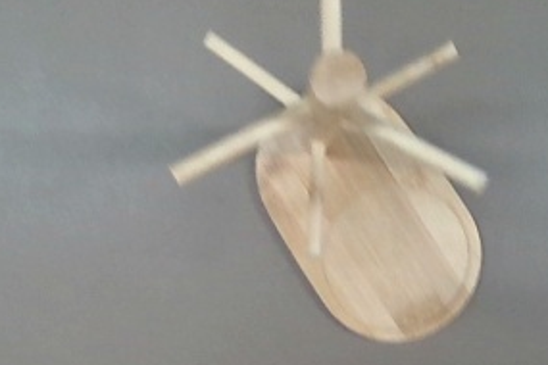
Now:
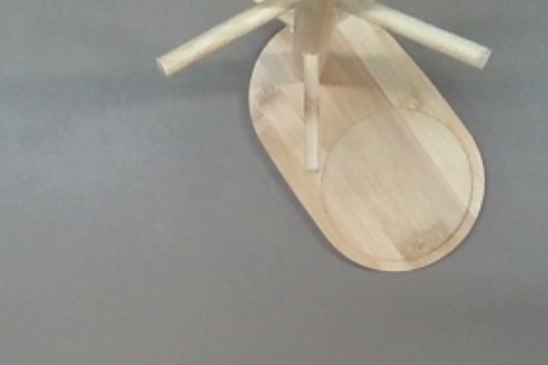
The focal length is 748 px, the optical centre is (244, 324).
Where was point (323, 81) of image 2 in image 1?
[330, 156]
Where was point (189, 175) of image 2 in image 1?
[194, 236]
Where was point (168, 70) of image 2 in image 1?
[179, 178]
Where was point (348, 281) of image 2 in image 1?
[344, 346]
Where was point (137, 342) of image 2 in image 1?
out of view
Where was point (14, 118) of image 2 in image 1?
[26, 171]
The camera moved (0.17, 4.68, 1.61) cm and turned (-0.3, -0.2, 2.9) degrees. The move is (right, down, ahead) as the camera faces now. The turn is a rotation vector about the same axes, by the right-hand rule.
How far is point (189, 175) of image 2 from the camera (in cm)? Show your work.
Same point in image 1: (194, 236)
Lens distortion: small
Without the rotation = (194, 236) rotated by (0.3, 0.2, -2.9) degrees = (192, 235)
Shift in y = 235 - 175 = 60 px
Pixels from centre = 235 - 324 = -89 px
Depth = (focal length * move down - pixels from centre * move ahead) / shift = (748 * 4.68 - (-89) * 1.61) / 60 = (3500.64 - (-143.29)) / 60 = 3643.93 / 60 = 60.7 cm
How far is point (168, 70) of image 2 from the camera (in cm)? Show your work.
Same point in image 1: (179, 178)
Lens distortion: small
Without the rotation = (179, 178) rotated by (0.3, 0.2, -2.9) degrees = (174, 177)
Shift in y = 177 - 70 = 107 px
Pixels from centre = 177 - 324 = -147 px
Depth = (focal length * move down - pixels from centre * move ahead) / shift = (748 * 4.68 - (-147) * 1.61) / 107 = (3500.64 - (-236.67)) / 107 = 3737.31 / 107 = 34.9 cm
